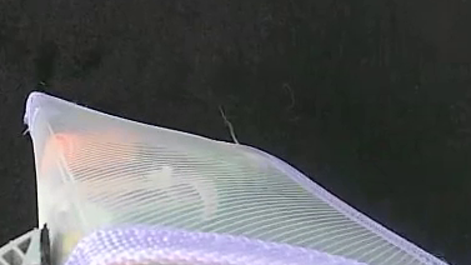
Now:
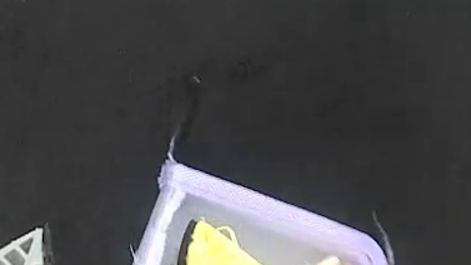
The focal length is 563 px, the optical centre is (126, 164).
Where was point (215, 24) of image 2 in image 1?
[43, 34]
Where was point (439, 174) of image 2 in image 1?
[264, 113]
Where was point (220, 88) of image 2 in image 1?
[61, 85]
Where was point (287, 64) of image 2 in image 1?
[113, 52]
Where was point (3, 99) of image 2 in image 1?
out of view
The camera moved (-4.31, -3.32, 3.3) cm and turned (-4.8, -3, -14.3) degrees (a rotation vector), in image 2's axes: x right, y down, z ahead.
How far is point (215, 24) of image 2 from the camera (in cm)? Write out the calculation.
In image 1: (43, 34)
Lens distortion: small
Corrected for the turn = (43, 34) rotated by (4.8, 3, 14.3) degrees = (112, -29)
Parallax in x = 112 - 215 = -103 px
Pixels from centre = 112 - 126 = -14 px
Depth = (focal length * move right - pixels from centre * move ahead) / parallax = (563 * (-4.31) - (-14) * 3.3) / (-103) = (-2426.53 - (-46.2)) / (-103) = -2380.33 / (-103) = 23.1 cm
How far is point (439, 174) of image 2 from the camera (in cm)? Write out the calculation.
In image 1: (264, 113)
Lens distortion: small
Corrected for the turn = (264, 113) rotated by (4.8, 3, 14.3) degrees = (311, 105)
Parallax in x = 311 - 439 = -128 px
Pixels from centre = 311 - 126 = 185 px
Depth = (focal length * move right - pixels from centre * move ahead) / parallax = (563 * (-4.31) - 185 * 3.3) / (-128) = (-2426.53 - 610.5) / (-128) = -3037.03 / (-128) = 23.7 cm
